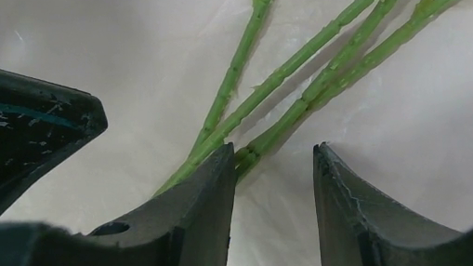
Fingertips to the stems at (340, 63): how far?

4 cm

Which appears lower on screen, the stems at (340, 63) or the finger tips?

the finger tips

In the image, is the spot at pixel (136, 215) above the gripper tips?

no

